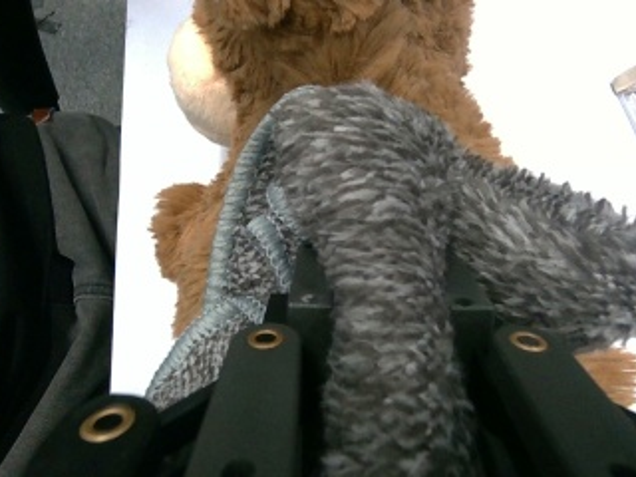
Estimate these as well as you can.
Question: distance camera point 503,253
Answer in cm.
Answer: 9.3

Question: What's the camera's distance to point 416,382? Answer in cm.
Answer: 6.5

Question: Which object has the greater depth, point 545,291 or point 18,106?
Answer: point 18,106

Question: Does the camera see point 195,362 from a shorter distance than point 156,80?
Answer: yes

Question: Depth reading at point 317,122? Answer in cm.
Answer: 9.0

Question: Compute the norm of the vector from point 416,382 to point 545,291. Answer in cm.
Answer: 4.3

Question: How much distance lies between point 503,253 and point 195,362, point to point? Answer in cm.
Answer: 7.0

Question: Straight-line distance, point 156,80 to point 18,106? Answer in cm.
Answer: 29.3

